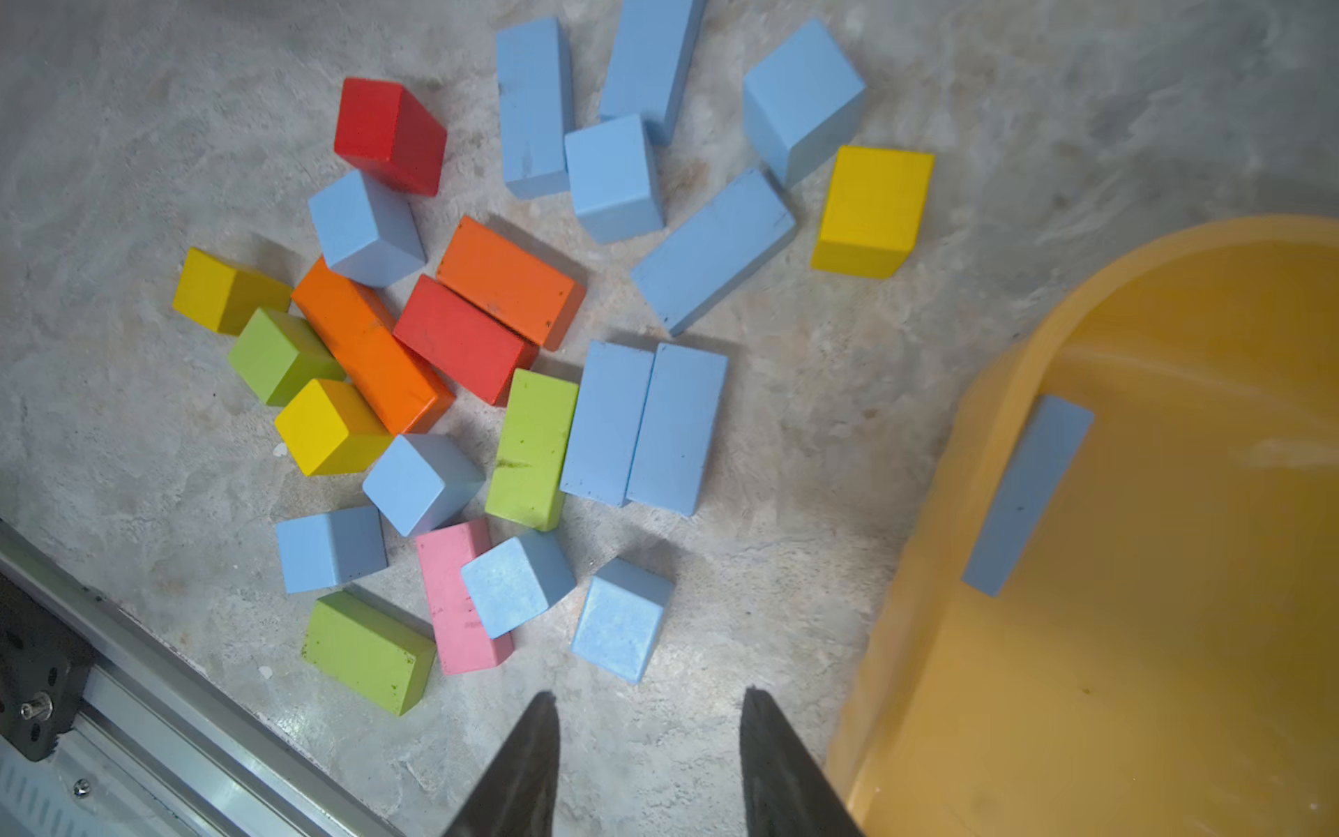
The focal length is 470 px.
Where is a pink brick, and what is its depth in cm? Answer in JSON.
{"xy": [451, 601], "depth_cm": 21.1}
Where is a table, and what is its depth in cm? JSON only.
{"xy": [835, 507], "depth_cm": 18.8}
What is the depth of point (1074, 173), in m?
0.169
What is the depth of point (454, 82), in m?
0.228
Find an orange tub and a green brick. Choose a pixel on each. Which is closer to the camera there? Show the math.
Orange tub: at (1194, 688), depth ≈ 15.8 cm
Green brick: at (531, 448), depth ≈ 20.2 cm
Comparison: 15.8 < 20.2
Closer to the camera: orange tub
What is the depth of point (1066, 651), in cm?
16.7
